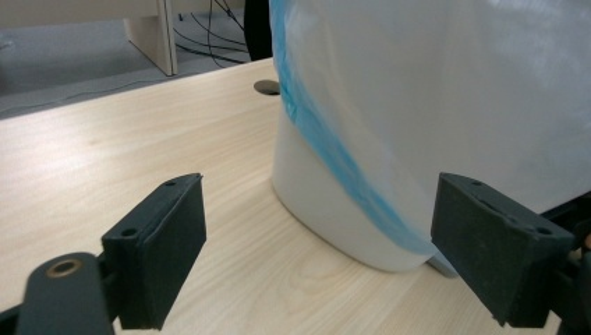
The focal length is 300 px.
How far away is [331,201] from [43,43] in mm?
2133

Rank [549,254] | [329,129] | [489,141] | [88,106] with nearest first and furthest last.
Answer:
[549,254], [489,141], [329,129], [88,106]

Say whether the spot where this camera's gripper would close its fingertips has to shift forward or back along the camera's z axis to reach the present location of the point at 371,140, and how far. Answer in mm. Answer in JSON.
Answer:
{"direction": "forward", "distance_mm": 73}

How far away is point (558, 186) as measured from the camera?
0.158m

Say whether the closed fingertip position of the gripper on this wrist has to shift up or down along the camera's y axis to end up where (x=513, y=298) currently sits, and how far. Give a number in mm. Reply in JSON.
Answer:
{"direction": "down", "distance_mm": 21}

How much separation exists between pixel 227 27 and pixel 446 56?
2278 millimetres

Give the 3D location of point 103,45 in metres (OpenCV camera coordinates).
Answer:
(-1.133, -0.723, 1.772)

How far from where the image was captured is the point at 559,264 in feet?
0.200

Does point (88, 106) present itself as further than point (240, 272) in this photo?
Yes

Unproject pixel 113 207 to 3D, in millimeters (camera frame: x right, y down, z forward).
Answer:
(-165, 36, 272)

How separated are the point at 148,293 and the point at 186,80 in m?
0.437

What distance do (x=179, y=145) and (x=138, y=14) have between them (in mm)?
1367

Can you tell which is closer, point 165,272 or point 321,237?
point 165,272

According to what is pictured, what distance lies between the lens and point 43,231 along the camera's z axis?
0.245 metres

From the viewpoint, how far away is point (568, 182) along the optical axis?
0.156 m

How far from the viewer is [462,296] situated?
0.267 metres

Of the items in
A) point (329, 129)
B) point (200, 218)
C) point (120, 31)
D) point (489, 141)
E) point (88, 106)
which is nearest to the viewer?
point (200, 218)

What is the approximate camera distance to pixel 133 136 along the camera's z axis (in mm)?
344

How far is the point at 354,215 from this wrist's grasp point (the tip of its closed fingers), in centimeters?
13.6

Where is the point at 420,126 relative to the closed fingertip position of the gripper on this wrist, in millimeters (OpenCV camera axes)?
(58, -30, 51)

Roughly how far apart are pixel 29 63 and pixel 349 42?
1.970 m

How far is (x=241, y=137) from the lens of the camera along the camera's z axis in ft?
1.227

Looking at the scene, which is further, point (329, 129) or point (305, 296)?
point (305, 296)

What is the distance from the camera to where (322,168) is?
0.234 meters

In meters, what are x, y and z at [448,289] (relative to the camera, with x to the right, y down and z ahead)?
(0.137, 0.109, 0.270)

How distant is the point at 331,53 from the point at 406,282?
0.208 meters

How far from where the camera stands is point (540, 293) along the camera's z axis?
6.3 cm
